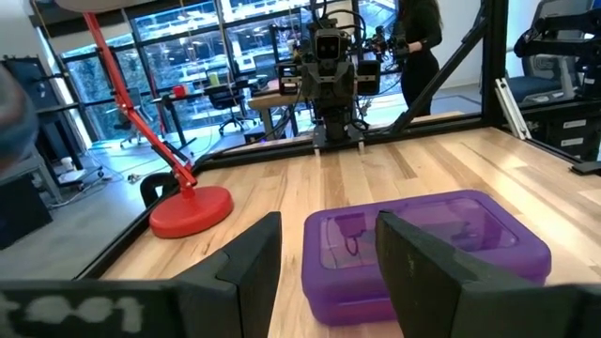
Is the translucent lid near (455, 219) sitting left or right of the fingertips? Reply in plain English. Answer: Relative to the gripper, the translucent lid near (455, 219) is on the right.
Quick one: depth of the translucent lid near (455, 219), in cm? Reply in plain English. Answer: The photo places the translucent lid near (455, 219) at a depth of 32.5 cm.
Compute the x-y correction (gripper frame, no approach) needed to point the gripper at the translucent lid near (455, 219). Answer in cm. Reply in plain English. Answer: The in-plane displacement from the gripper axis to the translucent lid near (455, 219) amounts to 15.4 cm right and 10.3 cm down.
